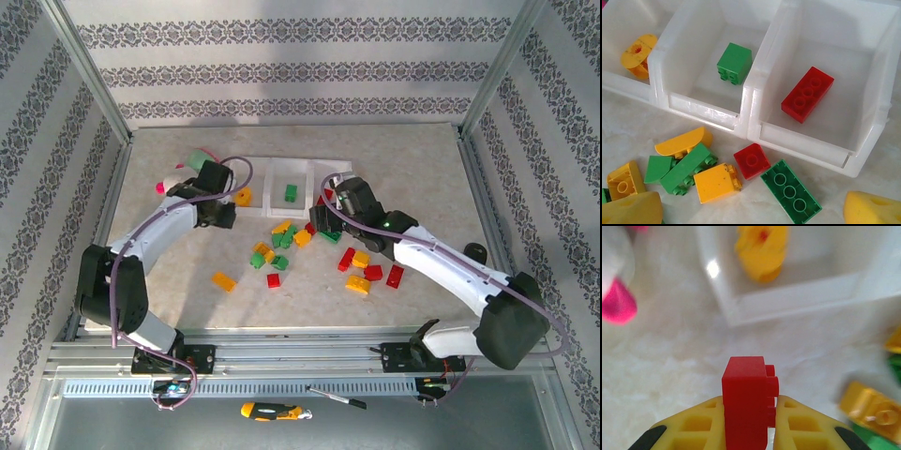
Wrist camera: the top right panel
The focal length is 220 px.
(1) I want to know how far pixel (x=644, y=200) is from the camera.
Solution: 8.0 cm.
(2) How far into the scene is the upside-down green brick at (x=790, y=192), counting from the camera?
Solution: 23.1 cm.
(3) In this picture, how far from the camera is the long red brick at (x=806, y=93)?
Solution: 26.9 cm.
